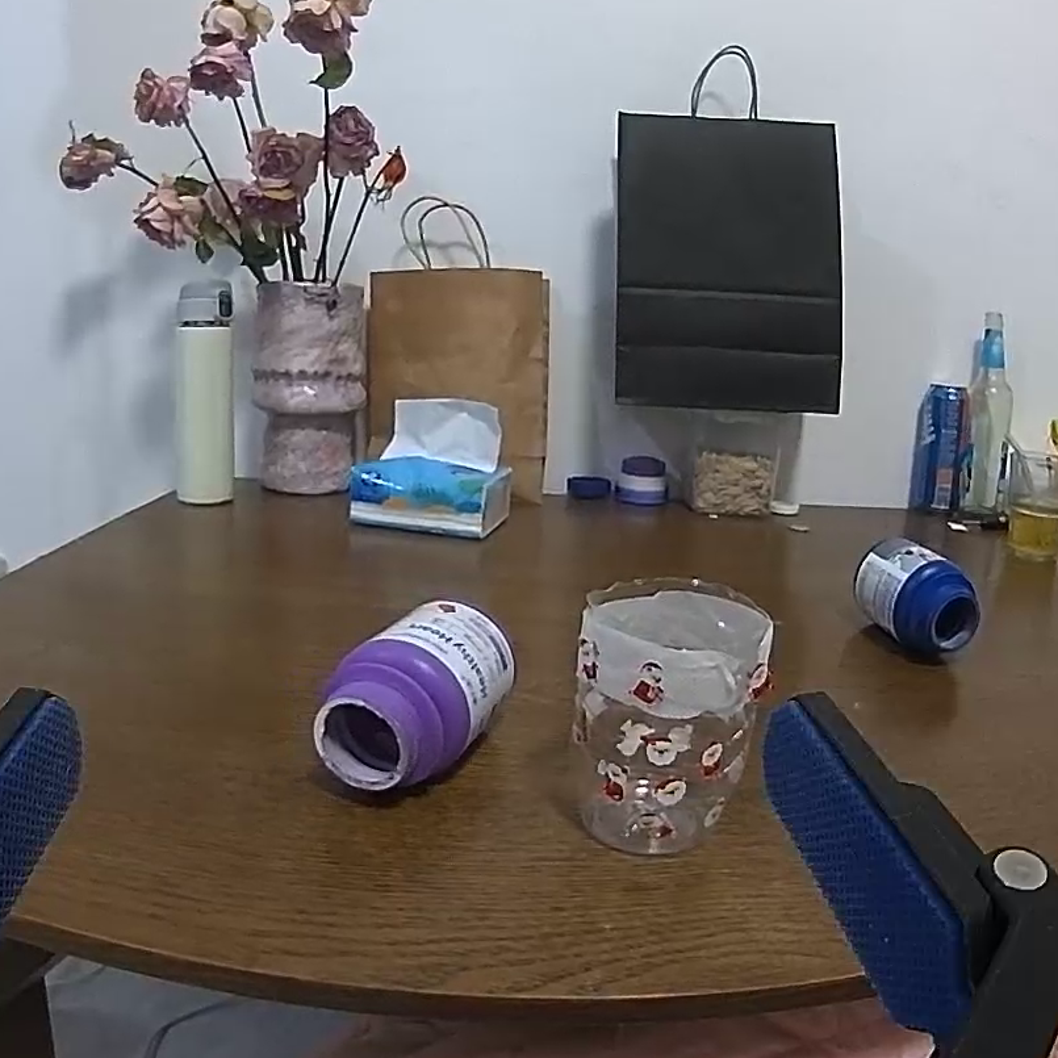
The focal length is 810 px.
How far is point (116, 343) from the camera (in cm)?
102.6
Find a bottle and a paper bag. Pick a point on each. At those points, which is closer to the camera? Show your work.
Bottle: pixel (417, 713), depth ≈ 30.0 cm
Paper bag: pixel (463, 360), depth ≈ 91.2 cm
Depths: 30.0 < 91.2
Closer: bottle
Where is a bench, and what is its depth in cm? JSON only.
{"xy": [188, 623], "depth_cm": 49.8}
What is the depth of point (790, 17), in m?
0.847
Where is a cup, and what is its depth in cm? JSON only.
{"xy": [668, 718], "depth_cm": 25.3}
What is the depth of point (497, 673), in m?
0.345
